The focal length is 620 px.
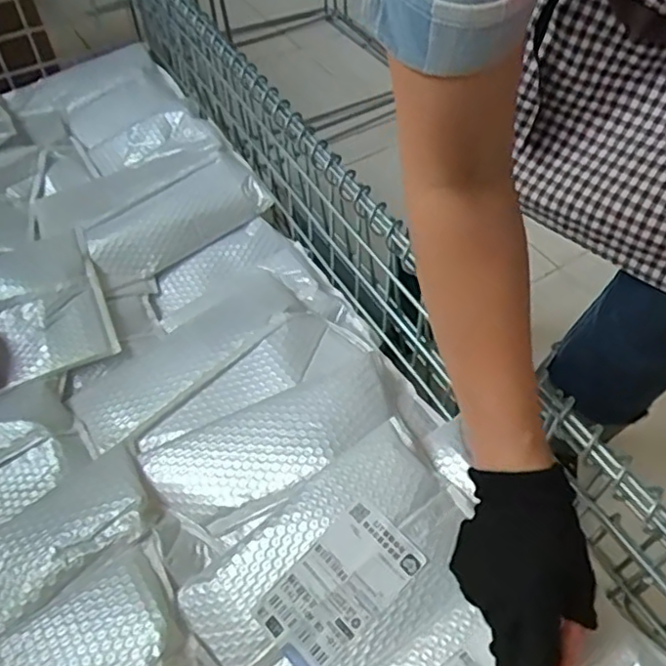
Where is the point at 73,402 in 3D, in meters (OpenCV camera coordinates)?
(-0.283, 0.076, 0.681)

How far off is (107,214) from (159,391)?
273mm

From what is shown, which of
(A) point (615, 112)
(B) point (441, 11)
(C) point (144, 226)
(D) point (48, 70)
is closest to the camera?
(B) point (441, 11)

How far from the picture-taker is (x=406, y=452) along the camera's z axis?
0.545 meters

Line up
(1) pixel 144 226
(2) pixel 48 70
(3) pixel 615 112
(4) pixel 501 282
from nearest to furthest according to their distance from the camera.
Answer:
(4) pixel 501 282, (3) pixel 615 112, (1) pixel 144 226, (2) pixel 48 70

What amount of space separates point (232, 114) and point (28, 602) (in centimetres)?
59.6

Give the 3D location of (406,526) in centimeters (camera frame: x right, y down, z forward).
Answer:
(6.0, 15.7, 50.6)

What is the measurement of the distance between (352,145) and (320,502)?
1.028 metres

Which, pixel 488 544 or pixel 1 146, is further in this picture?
pixel 1 146

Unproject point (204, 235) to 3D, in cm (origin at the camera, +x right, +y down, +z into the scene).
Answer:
(-16.6, -12.6, 80.7)

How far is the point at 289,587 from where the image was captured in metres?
0.500

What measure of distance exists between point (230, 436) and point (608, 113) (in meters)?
0.468

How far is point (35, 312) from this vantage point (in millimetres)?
709

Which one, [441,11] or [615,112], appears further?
[615,112]

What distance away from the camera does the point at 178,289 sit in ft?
2.581

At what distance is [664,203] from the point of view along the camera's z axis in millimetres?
545

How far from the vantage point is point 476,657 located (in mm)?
433

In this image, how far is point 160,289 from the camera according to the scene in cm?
78.9

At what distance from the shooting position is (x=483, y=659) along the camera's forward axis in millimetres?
430

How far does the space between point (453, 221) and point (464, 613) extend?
283 mm

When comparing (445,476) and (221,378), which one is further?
(221,378)

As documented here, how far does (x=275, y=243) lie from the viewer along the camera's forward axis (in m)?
0.802

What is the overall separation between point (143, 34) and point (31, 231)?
0.376 meters
